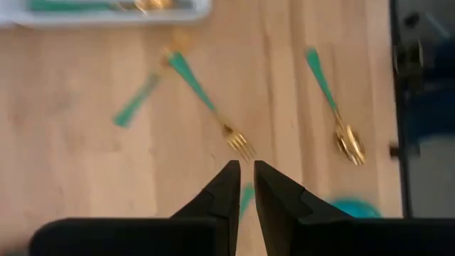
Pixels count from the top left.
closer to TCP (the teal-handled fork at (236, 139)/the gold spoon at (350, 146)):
The teal-handled fork
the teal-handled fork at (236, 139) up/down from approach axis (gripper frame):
Down by 3.3 inches
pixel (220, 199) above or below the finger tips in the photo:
Below
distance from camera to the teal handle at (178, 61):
13.8 inches
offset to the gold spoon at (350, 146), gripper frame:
Right by 7.6 inches, then down by 4.0 inches, then forward by 10.2 inches
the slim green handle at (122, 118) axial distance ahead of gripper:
9.1 inches
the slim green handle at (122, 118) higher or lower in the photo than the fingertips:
Higher
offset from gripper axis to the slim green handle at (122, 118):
Left by 6.7 inches, then down by 1.7 inches
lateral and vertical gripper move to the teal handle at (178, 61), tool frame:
Left by 3.5 inches, then up by 1.4 inches
